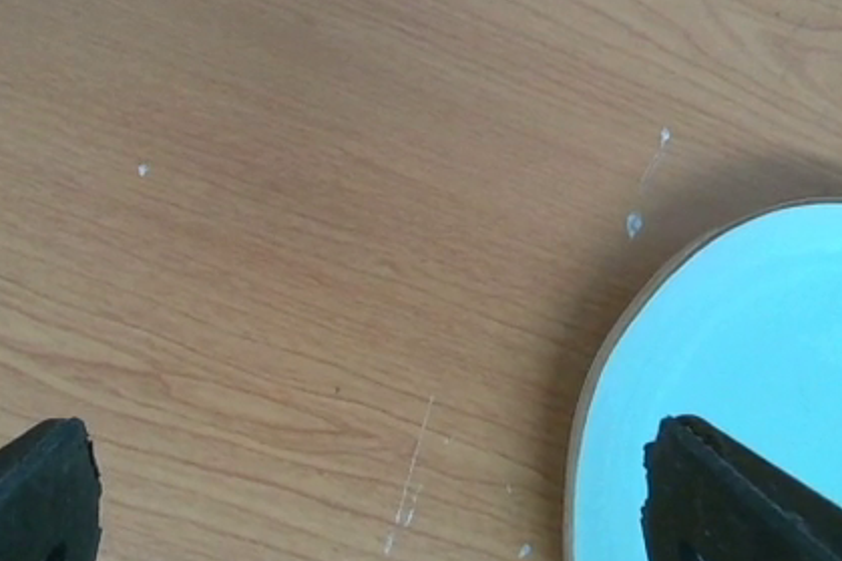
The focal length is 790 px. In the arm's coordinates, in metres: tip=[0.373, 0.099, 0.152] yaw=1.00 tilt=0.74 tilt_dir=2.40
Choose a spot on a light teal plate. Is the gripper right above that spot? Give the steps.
Light teal plate: pixel (834, 332)
Where the gripper would land: (296, 437)
Gap right in the picture: about 0.172 m
Gap up in the picture: about 0.031 m
Picture right, in the arm's axes = (cos(yaw), sin(yaw)) = (cos(1.00), sin(1.00)) = (0.540, 0.841)
Picture up, in the arm's axes = (-sin(yaw), cos(yaw)) = (-0.841, 0.540)
Move = gap right * picture right + gap up * picture up = 0.172 * (0.540, 0.841) + 0.031 * (-0.841, 0.540) = (0.067, 0.161) m
Goal = tip + move = (0.373, 0.099) + (0.067, 0.161) = (0.440, 0.260) m
Distance to move = sqrt(0.067^2 + 0.161^2) = 0.174 m
Lined up (within 0.02 m)? 0.174 >= 0.02, so no
